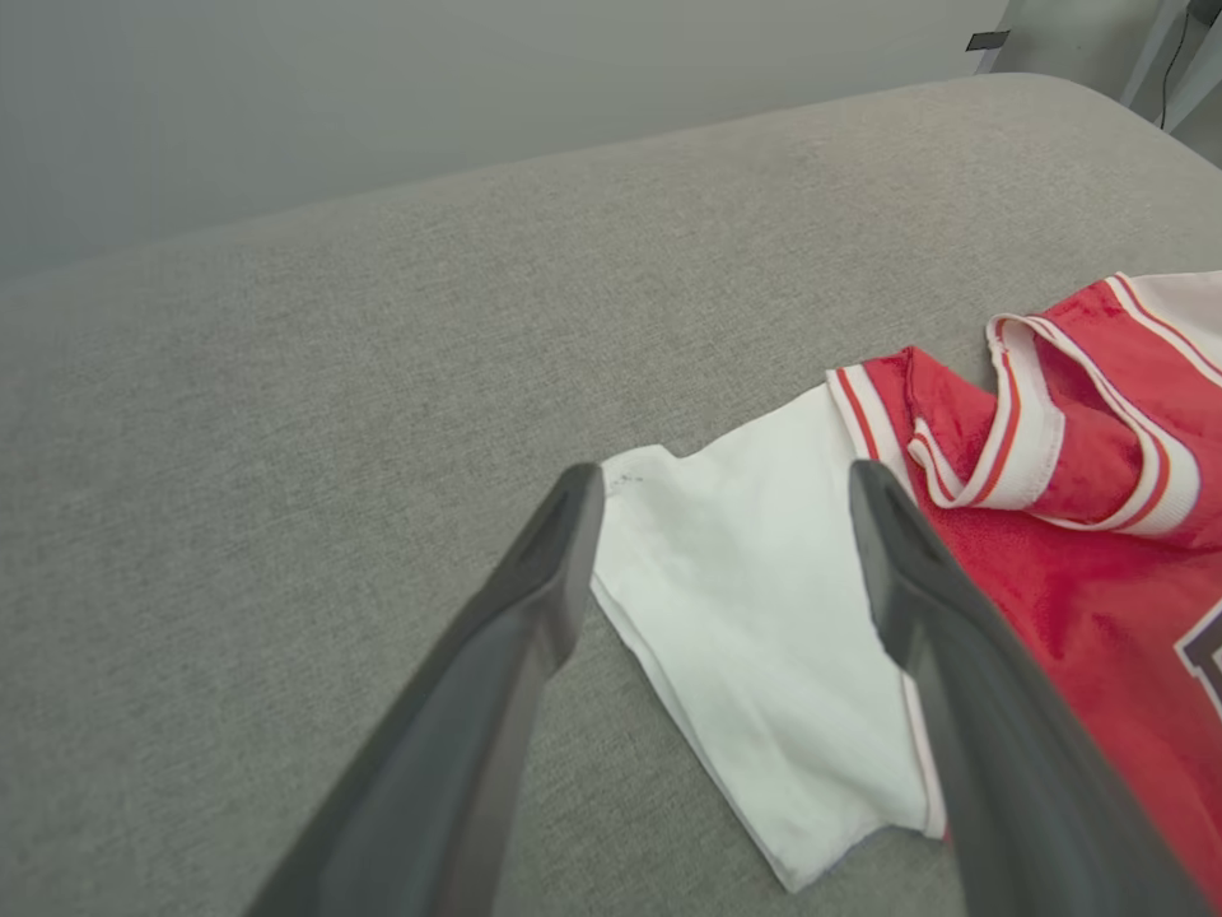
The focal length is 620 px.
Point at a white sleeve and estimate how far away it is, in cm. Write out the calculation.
Position in the image: (730, 571)
Opposite edges: (700, 453), (838, 858)
Span in pixels = sqrt((838 - 700)^2 + (858 - 453)^2) = 428 px
True span ≈ 12.6 cm
Distance from the camera = focal length * true span / span in pixels = 620 * 12.6 / 428 = 18.3 cm
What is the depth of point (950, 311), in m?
0.29
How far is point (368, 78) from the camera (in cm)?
44.4
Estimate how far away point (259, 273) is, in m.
0.26
